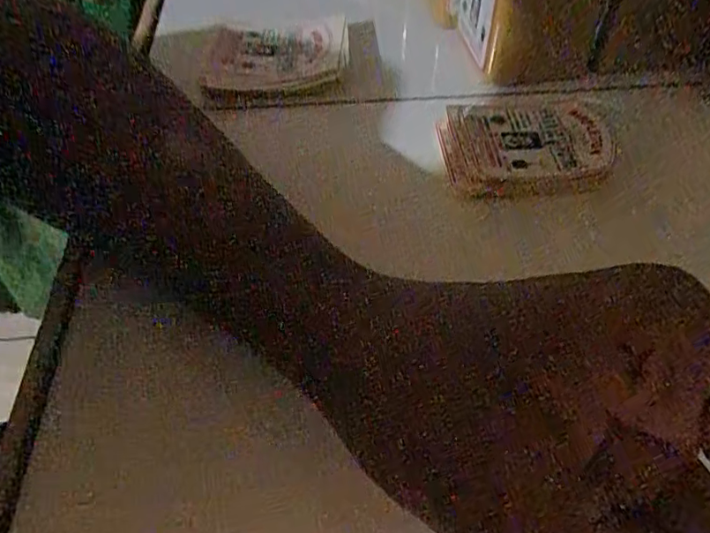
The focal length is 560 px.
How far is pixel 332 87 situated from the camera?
31.9cm

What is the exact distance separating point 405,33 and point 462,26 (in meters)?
0.052

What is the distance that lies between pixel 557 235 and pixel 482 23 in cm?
11.9

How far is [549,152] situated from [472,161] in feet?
0.134

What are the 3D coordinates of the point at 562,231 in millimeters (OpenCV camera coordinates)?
(104, -17, 278)

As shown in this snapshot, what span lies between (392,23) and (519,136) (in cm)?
12.5

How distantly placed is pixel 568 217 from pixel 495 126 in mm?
57

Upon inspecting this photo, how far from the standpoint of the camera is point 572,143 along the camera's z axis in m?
0.267

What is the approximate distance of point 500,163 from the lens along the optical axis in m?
0.261

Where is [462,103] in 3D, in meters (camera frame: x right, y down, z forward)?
(0.057, -0.086, 0.295)

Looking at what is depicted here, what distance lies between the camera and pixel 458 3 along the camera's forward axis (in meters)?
0.319

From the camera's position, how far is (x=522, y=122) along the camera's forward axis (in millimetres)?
278

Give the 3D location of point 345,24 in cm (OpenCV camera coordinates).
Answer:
(-0.6, -13.9, 32.0)

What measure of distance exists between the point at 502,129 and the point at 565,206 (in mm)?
48

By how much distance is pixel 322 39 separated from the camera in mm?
314

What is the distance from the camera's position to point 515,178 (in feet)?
0.855

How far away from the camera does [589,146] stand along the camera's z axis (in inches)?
10.39

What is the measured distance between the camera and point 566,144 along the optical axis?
267 millimetres
